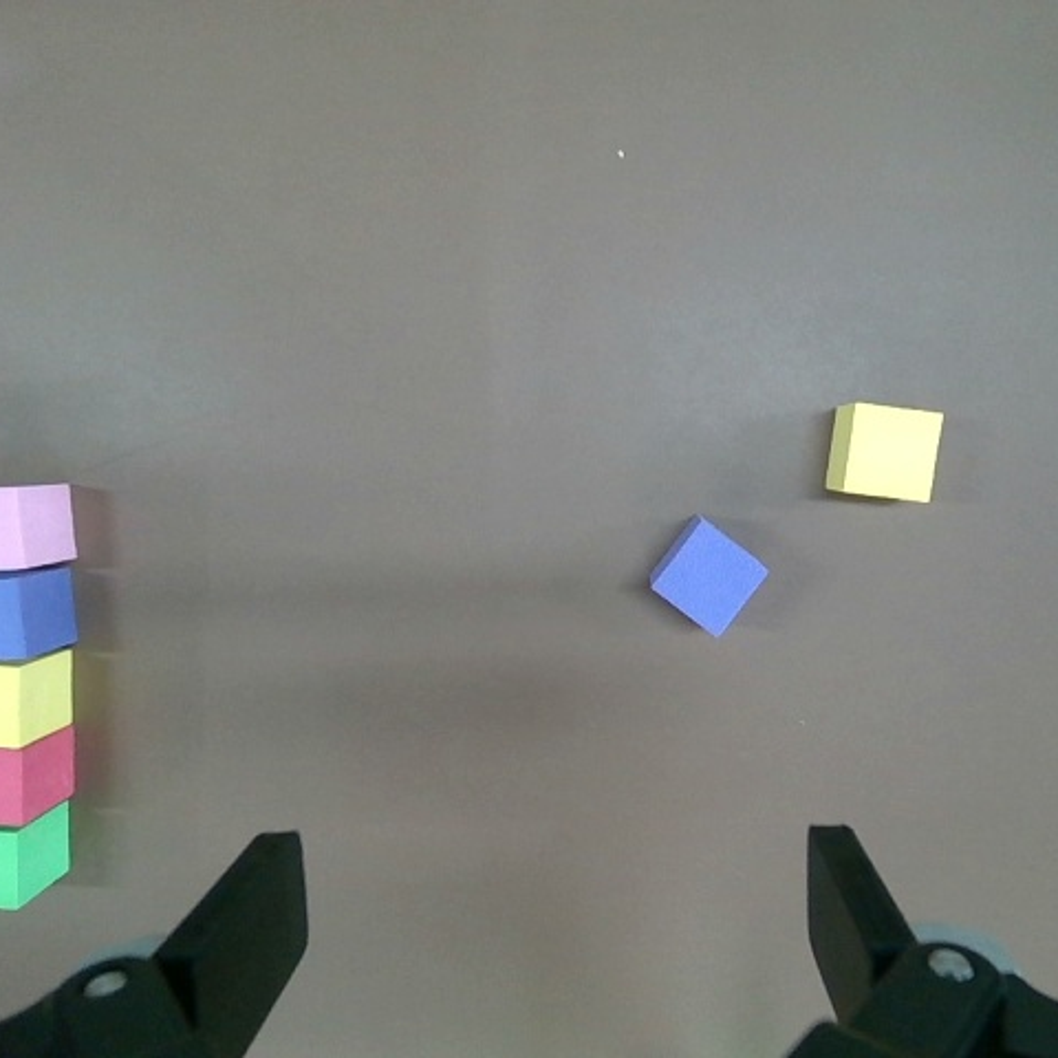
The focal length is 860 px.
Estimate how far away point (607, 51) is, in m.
0.618
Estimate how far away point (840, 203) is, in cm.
62.4
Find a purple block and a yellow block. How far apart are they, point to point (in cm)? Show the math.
Purple block: at (708, 576), depth ~ 59.5 cm
Yellow block: at (884, 450), depth ~ 58.1 cm
Difference in the image plane ~ 14.7 cm
Depth difference = 59.5 - 58.1 = 1.4 cm
Straight-line distance = sqrt(difference in the image plane**2 + depth difference**2) = sqrt(14.7**2 + 1.4**2) = 14.8 cm
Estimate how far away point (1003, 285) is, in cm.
62.5
